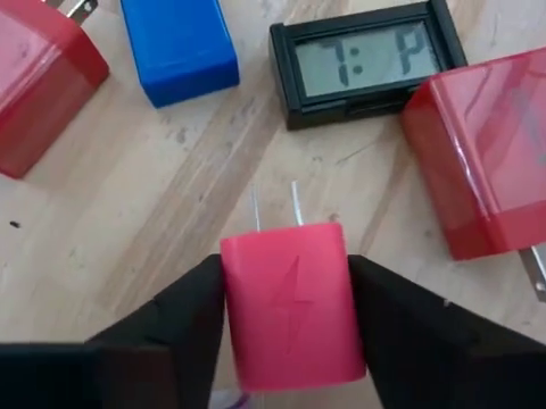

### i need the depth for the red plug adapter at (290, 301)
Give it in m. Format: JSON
{"answer_m": 0.090}

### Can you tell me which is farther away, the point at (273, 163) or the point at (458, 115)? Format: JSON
{"answer": "point at (273, 163)"}

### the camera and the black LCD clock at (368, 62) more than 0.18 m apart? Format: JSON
{"answer": false}

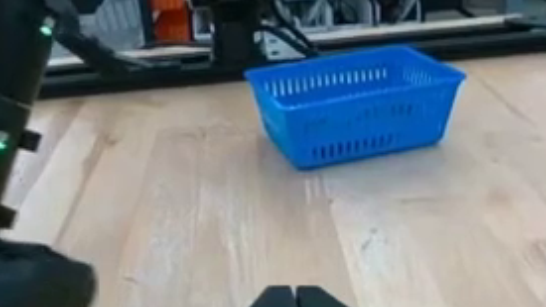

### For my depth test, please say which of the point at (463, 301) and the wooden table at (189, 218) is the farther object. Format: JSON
{"answer": "wooden table at (189, 218)"}

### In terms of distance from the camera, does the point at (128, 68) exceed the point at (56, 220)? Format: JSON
{"answer": true}

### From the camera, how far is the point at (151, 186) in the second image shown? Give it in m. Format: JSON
{"answer_m": 0.506}

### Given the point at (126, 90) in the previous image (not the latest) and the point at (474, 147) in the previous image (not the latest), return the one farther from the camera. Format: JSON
{"answer": "point at (126, 90) in the previous image (not the latest)"}

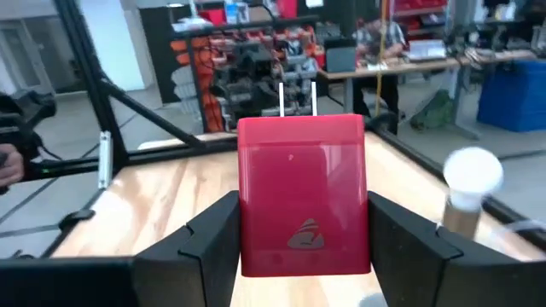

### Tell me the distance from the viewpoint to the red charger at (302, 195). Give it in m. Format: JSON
{"answer_m": 0.092}

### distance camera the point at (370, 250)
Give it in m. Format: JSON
{"answer_m": 0.093}

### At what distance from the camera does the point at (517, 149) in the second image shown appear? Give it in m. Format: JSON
{"answer_m": 0.520}

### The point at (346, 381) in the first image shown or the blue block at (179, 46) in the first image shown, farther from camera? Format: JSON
{"answer": "blue block at (179, 46) in the first image shown"}

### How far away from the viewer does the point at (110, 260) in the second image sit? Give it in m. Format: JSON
{"answer_m": 0.409}

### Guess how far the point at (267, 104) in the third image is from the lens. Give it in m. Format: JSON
{"answer_m": 0.588}

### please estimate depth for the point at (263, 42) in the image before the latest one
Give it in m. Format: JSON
{"answer_m": 0.763}

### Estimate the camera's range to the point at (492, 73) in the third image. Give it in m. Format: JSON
{"answer_m": 2.934}

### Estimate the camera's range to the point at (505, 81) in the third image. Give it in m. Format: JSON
{"answer_m": 2.844}

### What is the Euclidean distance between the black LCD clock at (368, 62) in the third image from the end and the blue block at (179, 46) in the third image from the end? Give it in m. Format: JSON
{"answer_m": 0.066}

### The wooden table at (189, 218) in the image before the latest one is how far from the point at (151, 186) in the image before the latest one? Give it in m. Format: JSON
{"answer_m": 0.067}

